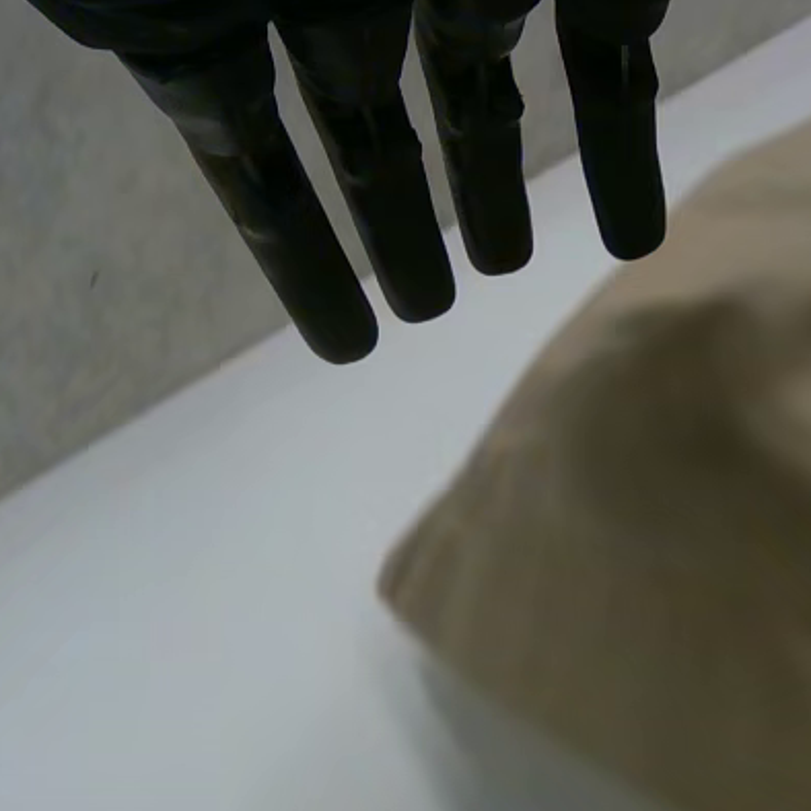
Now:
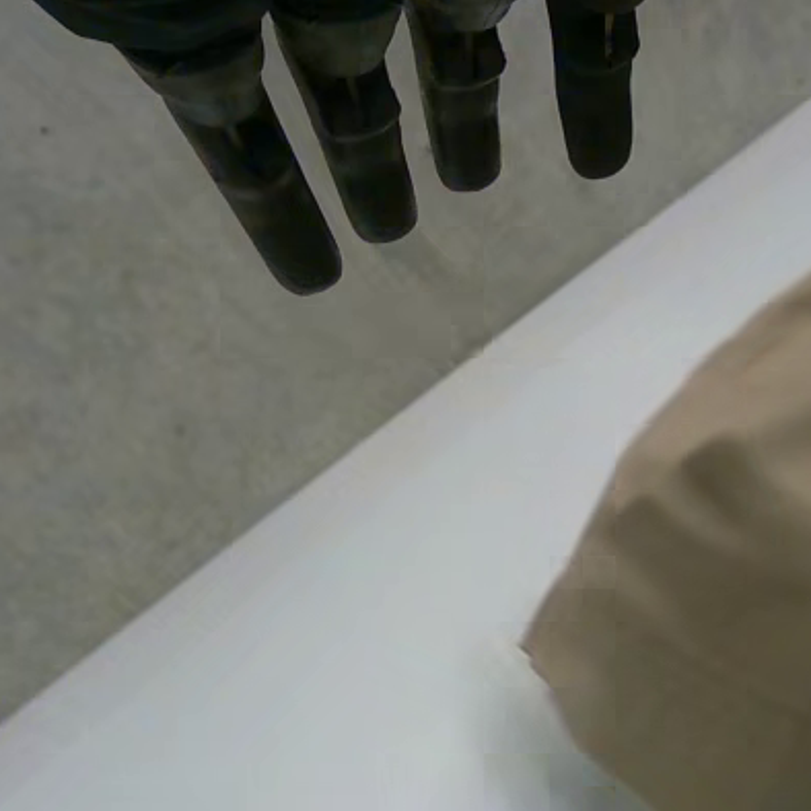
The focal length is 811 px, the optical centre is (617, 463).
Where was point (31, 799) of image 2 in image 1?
out of view
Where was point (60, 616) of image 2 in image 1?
out of view
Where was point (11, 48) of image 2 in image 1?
out of view
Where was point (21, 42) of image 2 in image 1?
out of view
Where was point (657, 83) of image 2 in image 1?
out of view
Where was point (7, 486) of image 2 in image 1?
out of view
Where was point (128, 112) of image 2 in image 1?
out of view
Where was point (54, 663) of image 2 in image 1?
out of view
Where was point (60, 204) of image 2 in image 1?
out of view
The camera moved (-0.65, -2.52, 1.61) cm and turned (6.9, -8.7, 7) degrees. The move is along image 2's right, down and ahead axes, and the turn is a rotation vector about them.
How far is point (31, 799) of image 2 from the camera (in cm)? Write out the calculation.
Match in image 1: out of view, so can't triangulate
Depth by eye ≈ 48.9 cm
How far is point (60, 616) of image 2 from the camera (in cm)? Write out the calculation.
Match in image 1: out of view, so can't triangulate
Depth by eye ≈ 63.1 cm
